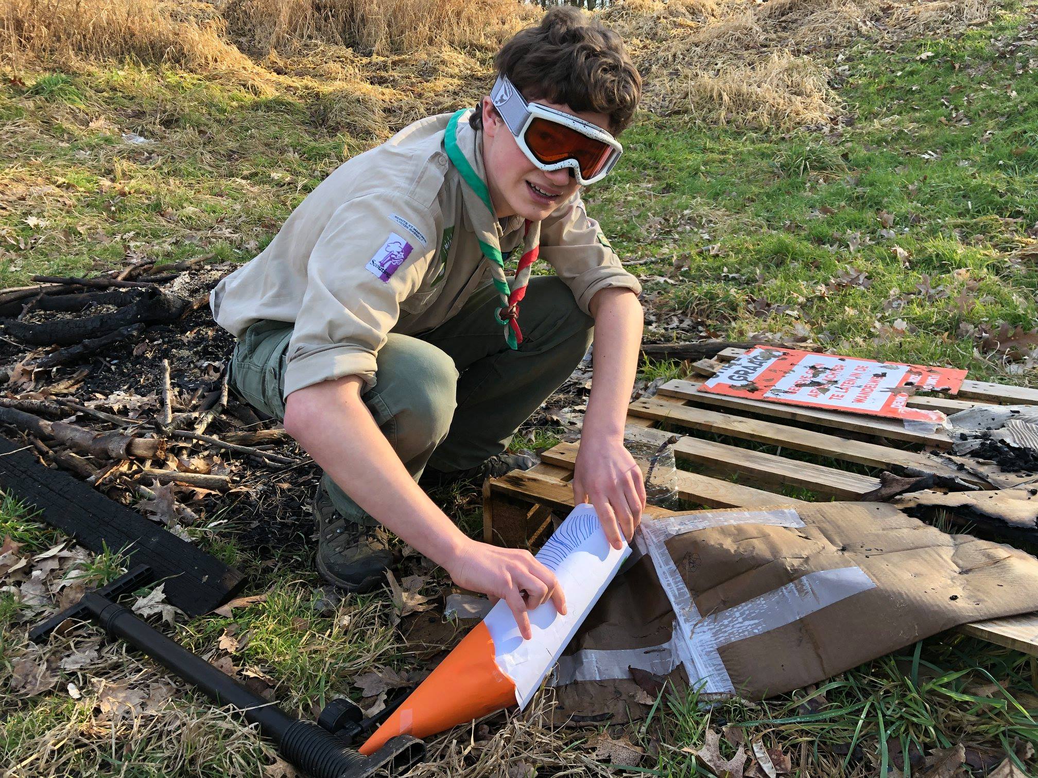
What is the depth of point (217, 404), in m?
3.42
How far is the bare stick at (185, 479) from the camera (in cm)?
294.9
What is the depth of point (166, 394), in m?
3.40
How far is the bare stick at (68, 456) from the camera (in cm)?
296.1
